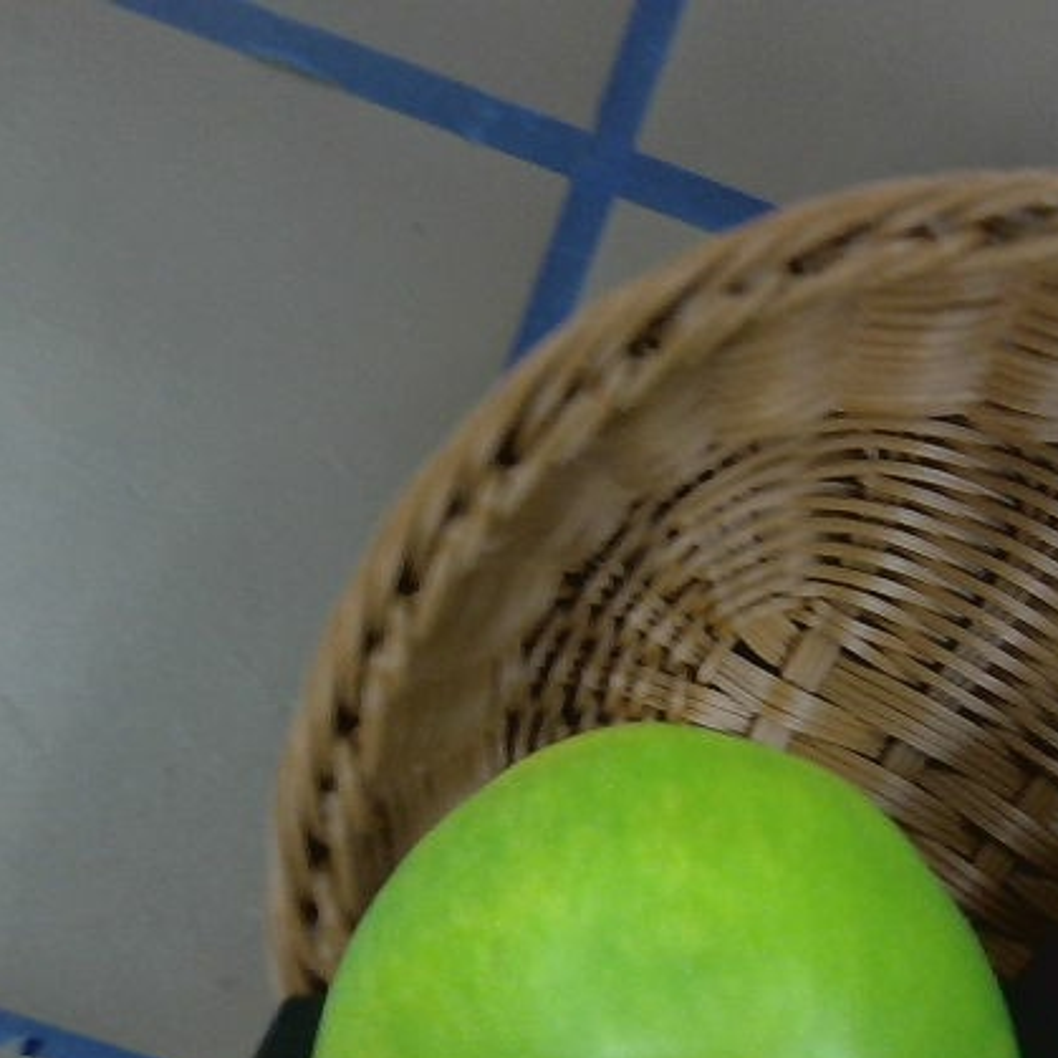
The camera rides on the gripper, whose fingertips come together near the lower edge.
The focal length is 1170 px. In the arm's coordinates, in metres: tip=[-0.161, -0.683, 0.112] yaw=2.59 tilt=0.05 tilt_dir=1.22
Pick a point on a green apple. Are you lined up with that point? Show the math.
Green apple: at (667, 988)
Spot straight below the gripper: (652, 1028)
Error right in the image ≈ 0.000 m
Error up in the image ≈ 0.020 m
Image right, in the arm's axes = (cos(yaw), sin(yaw)) = (cos(2.59), sin(2.59)) = (-0.852, 0.524)
Image up, in the arm's axes = (-sin(yaw), cos(yaw)) = (-0.524, -0.852)
Move = error right × image right + error up × image up = 0.000 × (-0.852, 0.524) + 0.020 × (-0.524, -0.852) = (-0.010, -0.017) m
Goal = tip + move = (-0.161, -0.683) + (-0.010, -0.017) = (-0.171, -0.700) m
Distance to move = √((-0.010)² + (-0.017)²) = 0.01972 m
Lined up (within 0.02 m)? 0.01972 < 0.02, so yes
